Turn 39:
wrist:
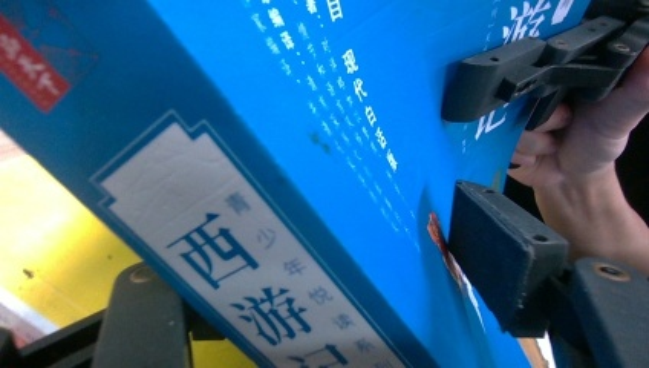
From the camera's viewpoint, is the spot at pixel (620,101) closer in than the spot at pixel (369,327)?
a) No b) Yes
a
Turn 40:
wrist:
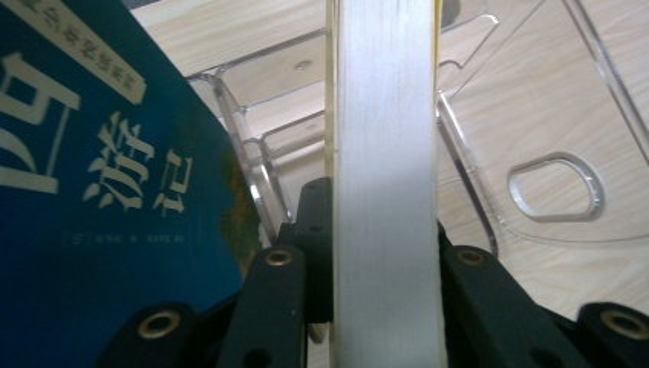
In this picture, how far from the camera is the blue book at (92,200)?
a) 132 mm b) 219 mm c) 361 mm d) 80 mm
d
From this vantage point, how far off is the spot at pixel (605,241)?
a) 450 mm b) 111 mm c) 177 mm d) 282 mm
d
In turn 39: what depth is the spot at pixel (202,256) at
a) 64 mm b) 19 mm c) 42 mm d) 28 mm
a
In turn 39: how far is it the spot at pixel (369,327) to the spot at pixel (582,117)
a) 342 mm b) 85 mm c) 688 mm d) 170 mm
d
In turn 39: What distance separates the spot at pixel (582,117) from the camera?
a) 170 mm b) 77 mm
a
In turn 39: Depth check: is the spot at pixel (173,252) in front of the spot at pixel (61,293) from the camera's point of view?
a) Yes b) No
a
